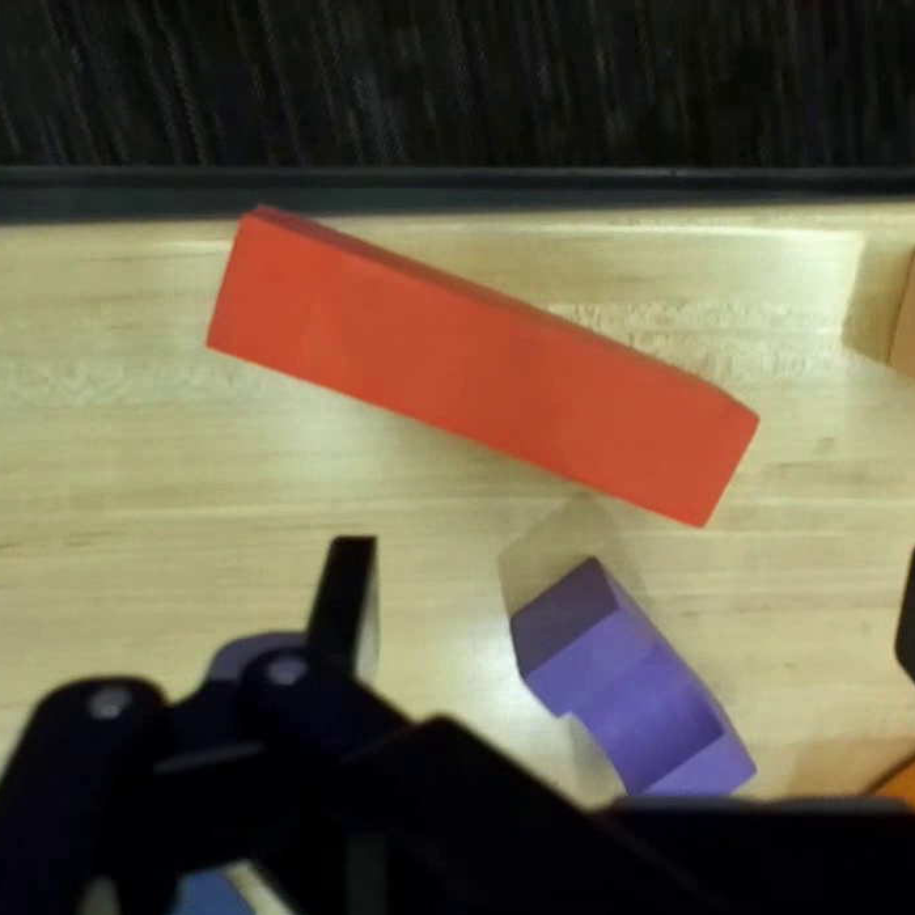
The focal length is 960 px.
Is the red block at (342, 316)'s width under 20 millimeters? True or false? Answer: false
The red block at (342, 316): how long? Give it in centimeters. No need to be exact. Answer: Best guess, 15 centimeters.
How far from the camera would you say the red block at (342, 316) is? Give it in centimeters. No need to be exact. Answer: Its depth is about 25 centimeters.
